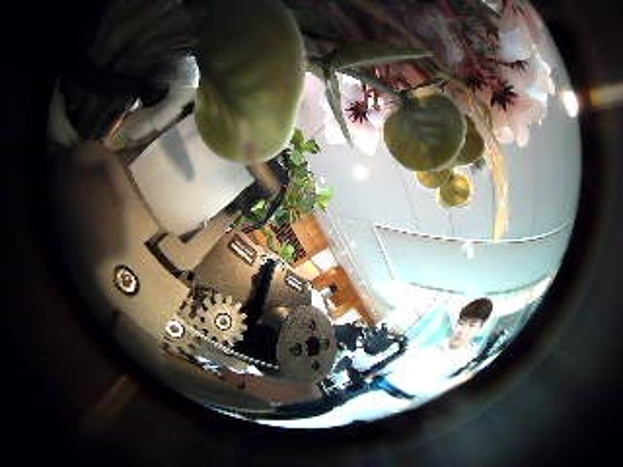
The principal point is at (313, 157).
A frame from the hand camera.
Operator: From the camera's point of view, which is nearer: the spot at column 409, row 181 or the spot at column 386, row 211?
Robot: spot at column 409, row 181
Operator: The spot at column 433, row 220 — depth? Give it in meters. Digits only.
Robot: 1.54
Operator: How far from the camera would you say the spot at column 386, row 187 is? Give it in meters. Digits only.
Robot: 2.24
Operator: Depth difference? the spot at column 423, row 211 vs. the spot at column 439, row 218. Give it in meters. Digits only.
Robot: 0.22
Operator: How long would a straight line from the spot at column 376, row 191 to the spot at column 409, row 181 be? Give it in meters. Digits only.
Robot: 0.79
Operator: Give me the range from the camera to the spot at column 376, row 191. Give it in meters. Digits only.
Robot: 2.49
